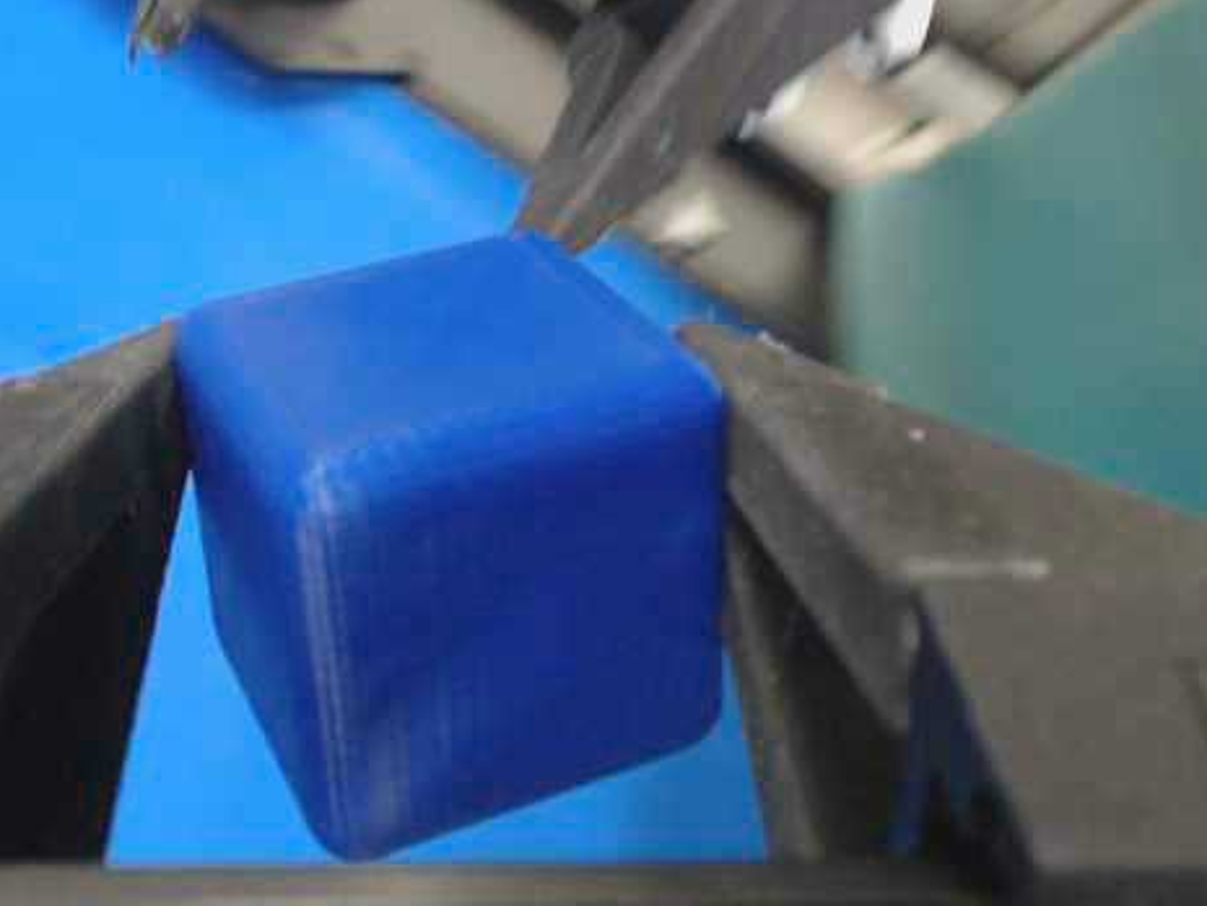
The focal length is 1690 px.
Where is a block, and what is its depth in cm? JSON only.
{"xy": [460, 458], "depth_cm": 12.4}
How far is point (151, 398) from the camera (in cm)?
13.7
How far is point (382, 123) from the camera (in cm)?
71.4
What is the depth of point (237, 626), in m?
0.15
